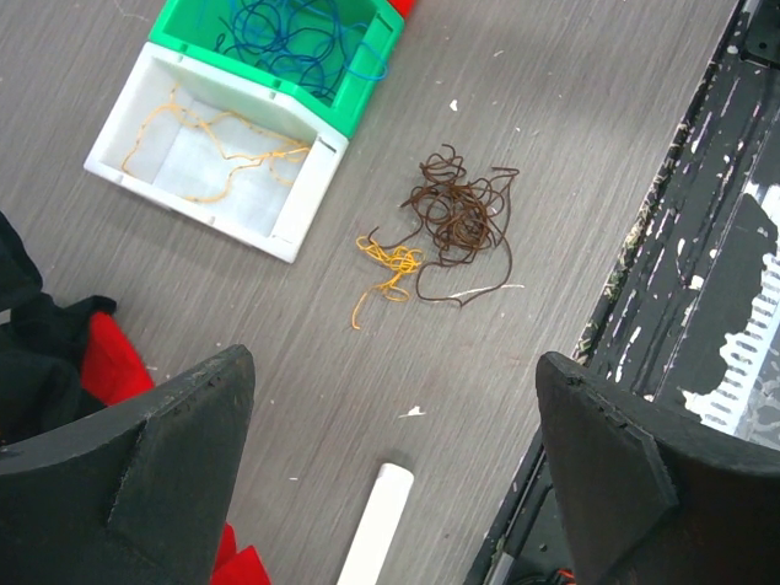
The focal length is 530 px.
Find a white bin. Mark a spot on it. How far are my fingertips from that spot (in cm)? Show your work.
Where the fingertips would meet: at (392, 357), depth ≈ 14.9 cm
White bin: at (178, 167), depth ≈ 50.7 cm
Ahead = object depth - fingertip depth = 50.7 - 14.9 = 35.8 cm
Right of the fingertips ≈ -21.1 cm
Down from the fingertips ≈ -13.8 cm
Total distance = √(ahead² + right² + down²) = √(35.8² + (-21.1)² + (-13.8)²) = 43.8 cm
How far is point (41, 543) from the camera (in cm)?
6.2
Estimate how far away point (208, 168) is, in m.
0.504
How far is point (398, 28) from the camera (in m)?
0.472
